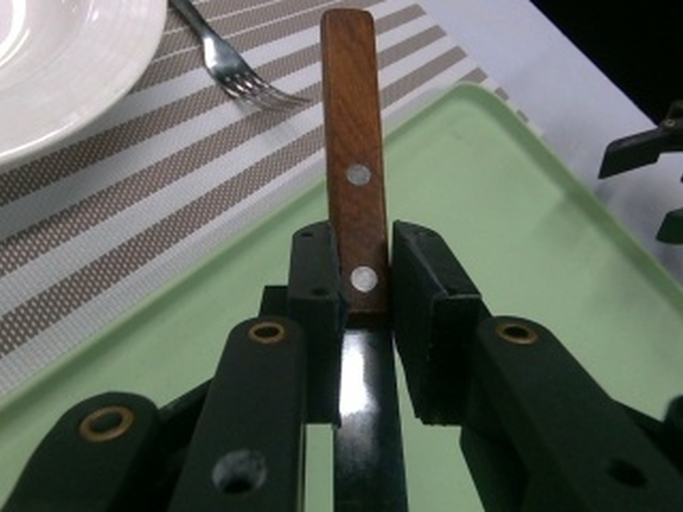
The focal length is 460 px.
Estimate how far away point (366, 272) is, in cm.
10.1
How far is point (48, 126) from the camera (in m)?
0.144
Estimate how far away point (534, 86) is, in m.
0.376
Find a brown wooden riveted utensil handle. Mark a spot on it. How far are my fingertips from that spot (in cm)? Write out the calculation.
Where the fingertips would meet: pixel (357, 282), depth ≈ 11.2 cm
Brown wooden riveted utensil handle: pixel (348, 28), depth ≈ 11.9 cm
Ahead = object depth - fingertip depth = 11.9 - 11.2 = 0.7 cm
Right of the fingertips ≈ -0.2 cm
Down from the fingertips ≈ -6.5 cm
Total distance = √(ahead² + right² + down²) = √(0.7² + (-0.2)² + (-6.5)²) = 6.5 cm
